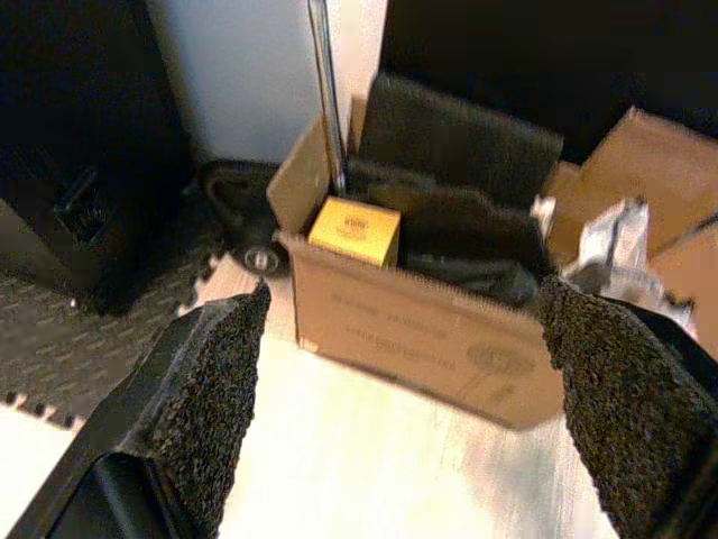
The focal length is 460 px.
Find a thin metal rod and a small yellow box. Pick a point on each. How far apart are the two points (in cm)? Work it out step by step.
Thin metal rod: pixel (327, 90), depth ≈ 56.0 cm
Small yellow box: pixel (353, 230), depth ≈ 60.7 cm
Offset across the image ≈ 17.3 cm
Depth offset = 60.7 - 56.0 = 4.7 cm
Total distance = sqrt(offset across the image^2 + depth offset^2) = sqrt(17.3^2 + 4.7^2) = 17.9 cm
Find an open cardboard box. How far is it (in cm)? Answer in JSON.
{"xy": [416, 327], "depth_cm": 61.1}
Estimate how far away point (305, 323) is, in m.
0.767
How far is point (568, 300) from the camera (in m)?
0.097
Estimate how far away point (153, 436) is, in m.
0.061
